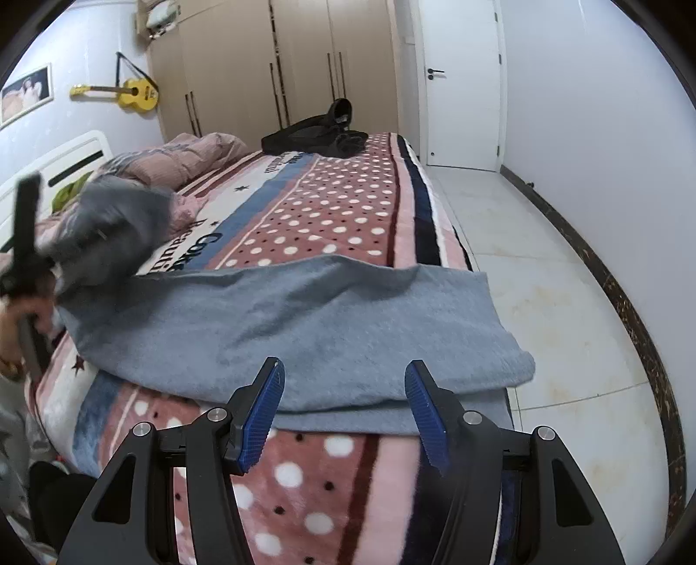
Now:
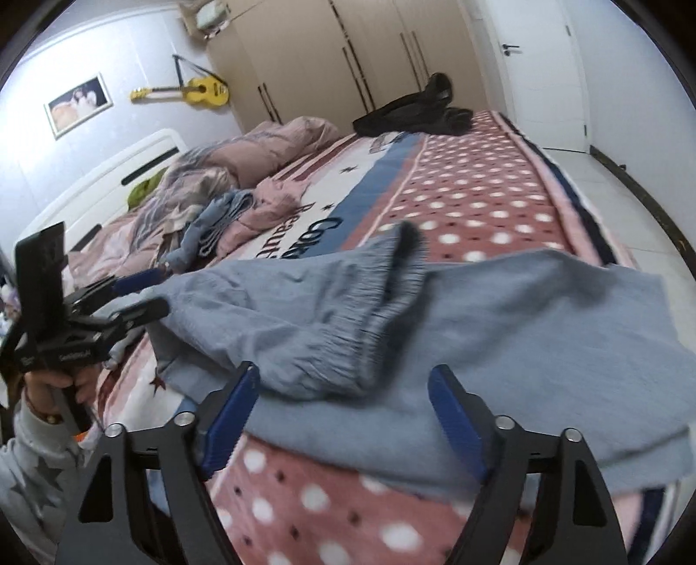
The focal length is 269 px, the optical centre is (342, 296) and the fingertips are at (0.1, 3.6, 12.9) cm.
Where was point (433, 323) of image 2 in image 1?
[250, 307]
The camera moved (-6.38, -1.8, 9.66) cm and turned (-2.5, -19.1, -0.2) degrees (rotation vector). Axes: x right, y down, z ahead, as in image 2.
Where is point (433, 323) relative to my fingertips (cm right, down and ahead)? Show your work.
Same point in image 1: (250, 307)
Lens distortion: too large to triangulate
Estimated depth: about 16.3 cm
Right of the camera: about 5.8 cm
Down from the camera: about 1.7 cm
From the fingertips = (right, down, depth) - fingertips = (5.8, 1.7, 16.3) - (0.1, 3.6, 12.9) = (5.7, -1.9, 3.4) cm
Between the fingers? no
